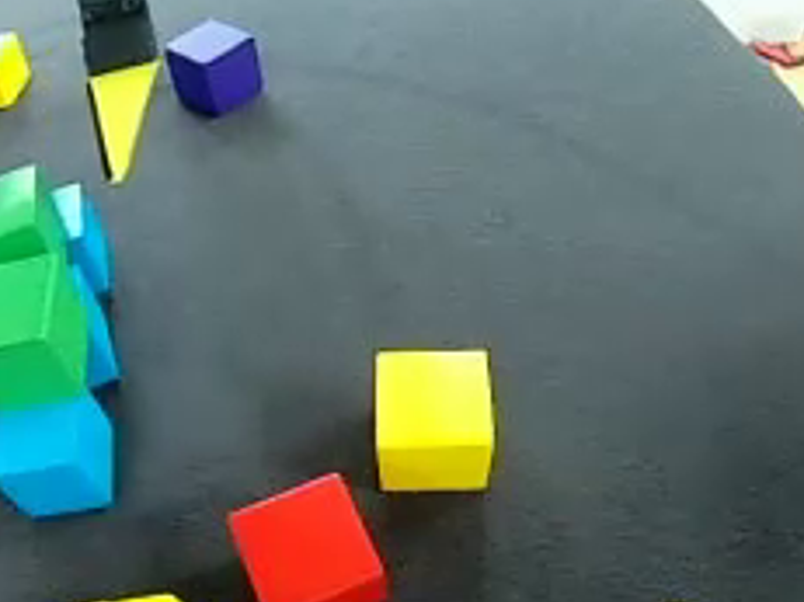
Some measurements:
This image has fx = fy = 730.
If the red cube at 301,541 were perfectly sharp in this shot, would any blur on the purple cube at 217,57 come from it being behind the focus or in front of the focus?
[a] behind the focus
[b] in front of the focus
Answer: [a]
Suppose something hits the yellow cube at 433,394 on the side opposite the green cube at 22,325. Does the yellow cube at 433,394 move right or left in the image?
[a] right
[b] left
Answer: [b]
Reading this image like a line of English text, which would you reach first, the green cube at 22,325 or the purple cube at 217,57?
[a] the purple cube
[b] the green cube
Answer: [b]
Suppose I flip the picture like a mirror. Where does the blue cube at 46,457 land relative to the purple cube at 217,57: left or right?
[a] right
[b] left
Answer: [a]
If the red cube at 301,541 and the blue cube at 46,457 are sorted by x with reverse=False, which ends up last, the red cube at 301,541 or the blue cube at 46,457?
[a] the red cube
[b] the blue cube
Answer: [a]
